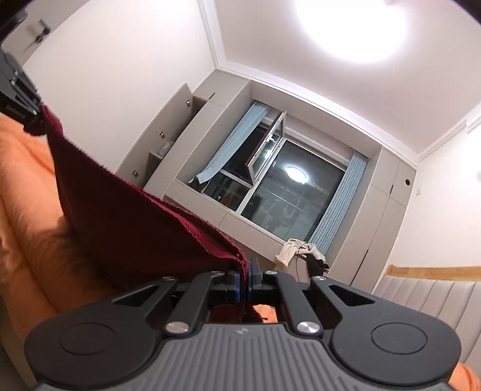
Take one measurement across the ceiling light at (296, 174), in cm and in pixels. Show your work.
Physical size ≈ 35.2 cm
Endpoints: (286, 168), (307, 181)
Size in pixels = sqrt((307 - 286)^2 + (181 - 168)^2) = 25 px
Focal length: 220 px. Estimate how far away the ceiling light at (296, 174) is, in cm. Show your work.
Depth = focal length * physical size / size in pixels = 220 * 35.2 / 25 = 309.8 cm
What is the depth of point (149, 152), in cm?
245.4
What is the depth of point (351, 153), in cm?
278.6
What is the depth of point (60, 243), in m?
0.313
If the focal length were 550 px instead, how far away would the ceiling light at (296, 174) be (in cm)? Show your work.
Depth = focal length * physical size / size in pixels = 550 * 35.2 / 25 = 774.4 cm
